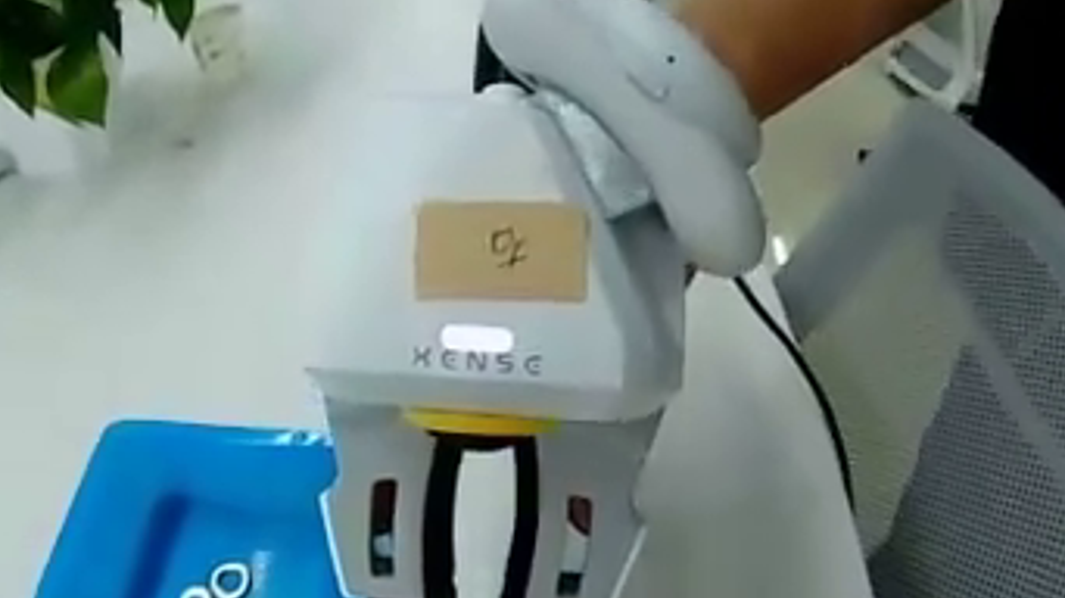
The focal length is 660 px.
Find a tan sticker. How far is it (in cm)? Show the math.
Pixel: (481, 253)
Opposite edges: (415, 252), (586, 252)
Size in the image = 586 - 415 = 171 px
Real size ≈ 2.6 cm
Depth = focal length · real size / size in the image = 660 · 2.6 / 171 = 10.0 cm
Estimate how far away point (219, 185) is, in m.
0.503
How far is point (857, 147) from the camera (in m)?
2.102
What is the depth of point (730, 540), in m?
0.273
